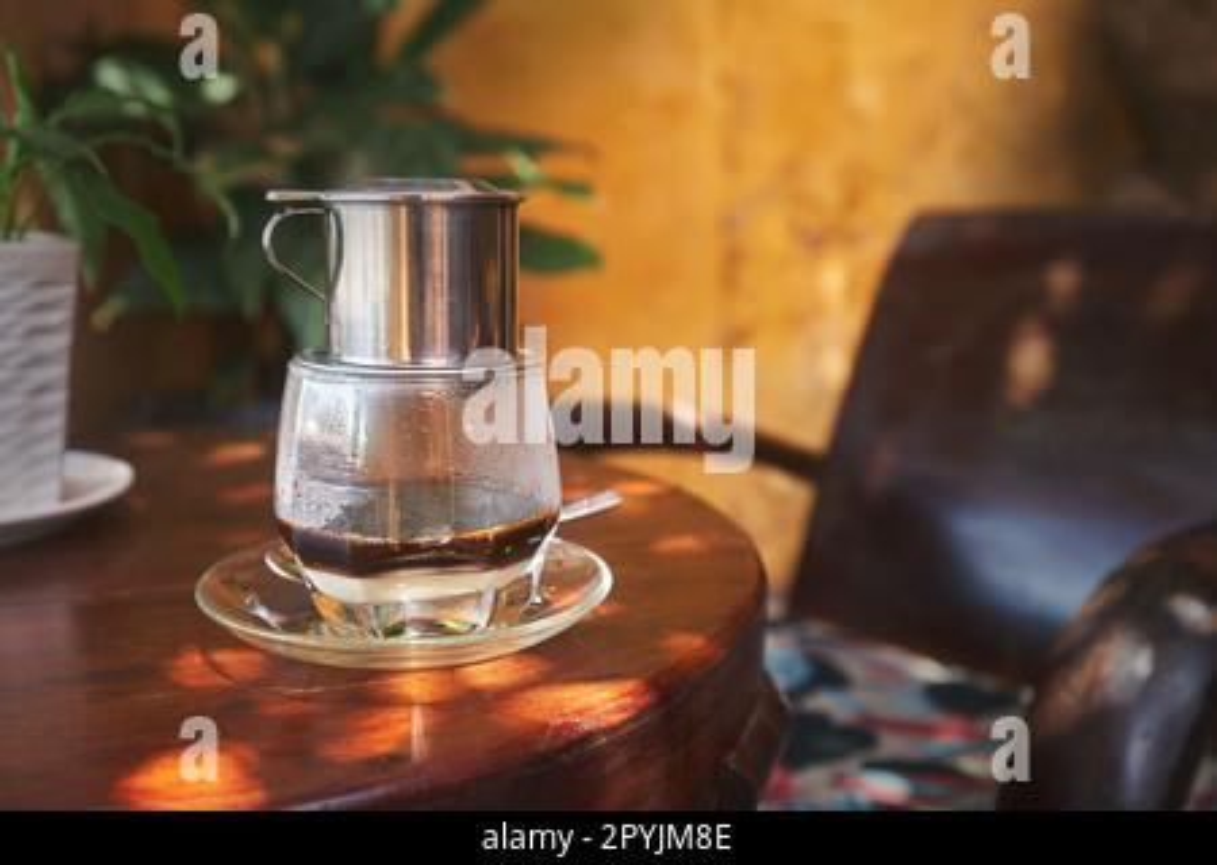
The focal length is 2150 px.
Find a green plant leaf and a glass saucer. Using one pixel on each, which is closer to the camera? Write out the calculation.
Green plant leaf: pixel (136, 233), depth ≈ 77.5 cm
Glass saucer: pixel (315, 641), depth ≈ 69.2 cm
Compare the depths: 69.2 < 77.5
Closer to the camera: glass saucer
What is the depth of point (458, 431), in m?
0.69
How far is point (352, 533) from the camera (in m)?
0.69
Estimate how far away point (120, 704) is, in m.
0.67
